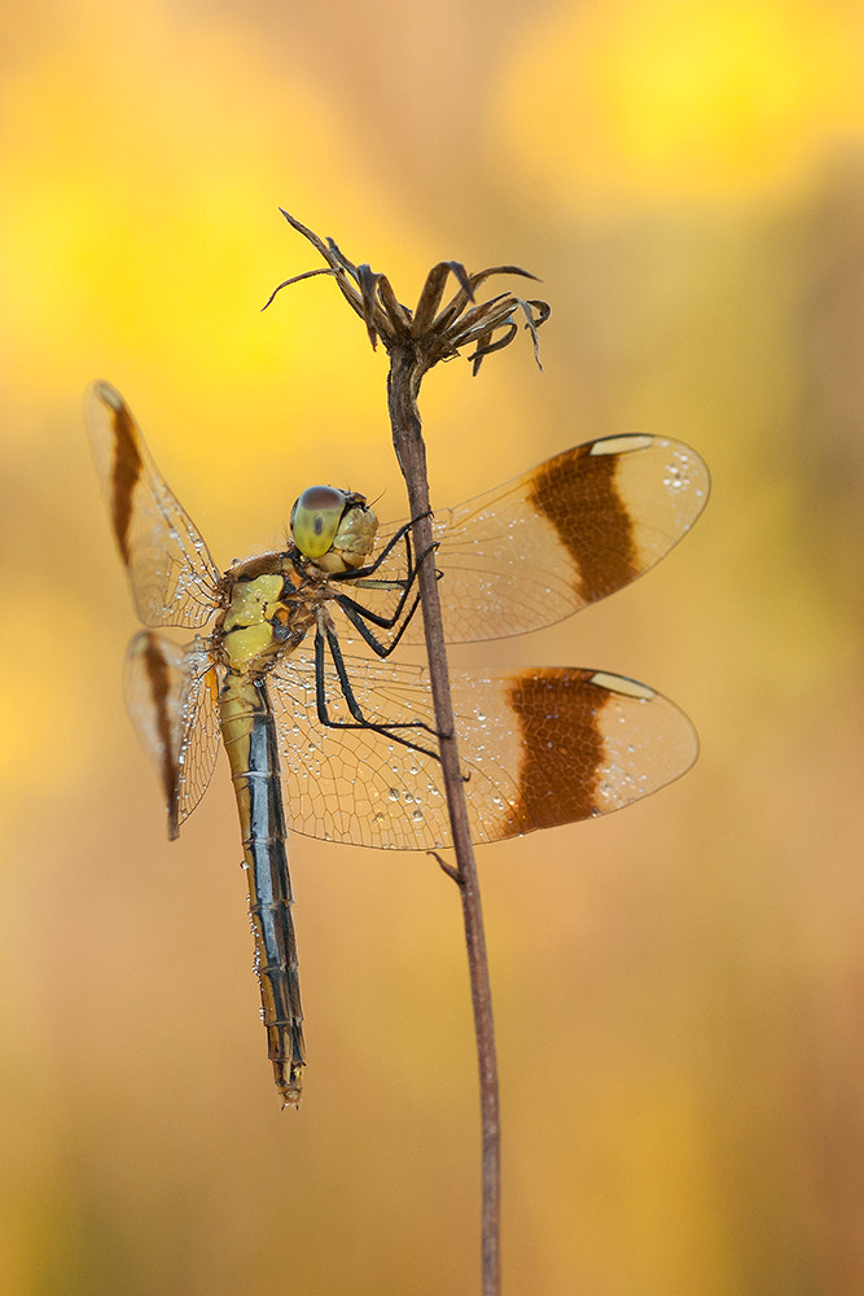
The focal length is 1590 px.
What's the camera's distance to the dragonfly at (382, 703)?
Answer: 3.5in.
